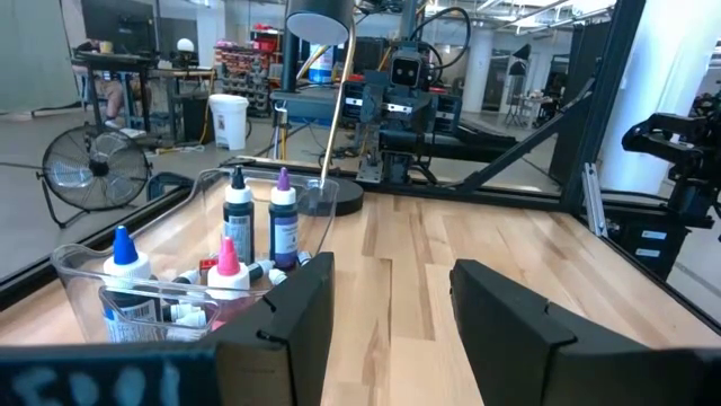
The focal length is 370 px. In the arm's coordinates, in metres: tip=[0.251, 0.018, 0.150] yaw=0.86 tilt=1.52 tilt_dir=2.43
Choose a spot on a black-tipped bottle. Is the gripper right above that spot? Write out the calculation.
Black-tipped bottle: at (236, 209)
Where the gripper would land: below the picture
Offset right in the picture ≈ -0.123 m
Offset up in the picture ≈ 0.216 m
Picture right, in the arm's axes = (cos(yaw), sin(yaw)) = (cos(0.86), sin(0.86)) = (0.652, 0.758)
Picture up, in the arm's axes = (-sin(yaw), cos(yaw)) = (-0.758, 0.652)
Move = offset right × picture right + offset up × picture up = -0.123 × (0.652, 0.758) + 0.216 × (-0.758, 0.652) = (-0.244, 0.048) m
Target = tip + move = (0.251, 0.018) + (-0.244, 0.048) = (0.007, 0.066) m
Length of the move = √((-0.244)² + 0.048²) = 0.249 m
Lined up (within 0.02 m)? 0.249 ≥ 0.02, so no
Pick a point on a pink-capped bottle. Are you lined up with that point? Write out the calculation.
Pink-capped bottle: at (227, 265)
Where the gripper would land: below the picture
Offset right in the picture ≈ -0.096 m
Offset up in the picture ≈ 0.118 m
Picture right, in the arm's axes = (cos(yaw), sin(yaw)) = (cos(0.86), sin(0.86)) = (0.652, 0.758)
Picture up, in the arm's axes = (-sin(yaw), cos(yaw)) = (-0.758, 0.652)
Move = offset right × picture right + offset up × picture up = -0.096 × (0.652, 0.758) + 0.118 × (-0.758, 0.652) = (-0.152, 0.004) m
Target = tip + move = (0.251, 0.018) + (-0.152, 0.004) = (0.099, 0.022) m
Length of the move = √((-0.152)² + 0.004²) = 0.152 m
Lined up (within 0.02 m)? 0.152 ≥ 0.02, so no
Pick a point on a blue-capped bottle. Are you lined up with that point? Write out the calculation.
Blue-capped bottle: at (122, 262)
Where the gripper would land: below the picture
Offset right in the picture ≈ -0.172 m
Offset up in the picture ≈ 0.123 m
Picture right, in the arm's axes = (cos(yaw), sin(yaw)) = (cos(0.86), sin(0.86)) = (0.652, 0.758)
Picture up, in the arm's axes = (-sin(yaw), cos(yaw)) = (-0.758, 0.652)
Move = offset right × picture right + offset up × picture up = -0.172 × (0.652, 0.758) + 0.123 × (-0.758, 0.652) = (-0.205, -0.050) m
Target = tip + move = (0.251, 0.018) + (-0.205, -0.050) = (0.046, -0.032) m
Length of the move = √((-0.205)² + (-0.050)²) = 0.211 m
Lined up (within 0.02 m)? 0.211 ≥ 0.02, so no
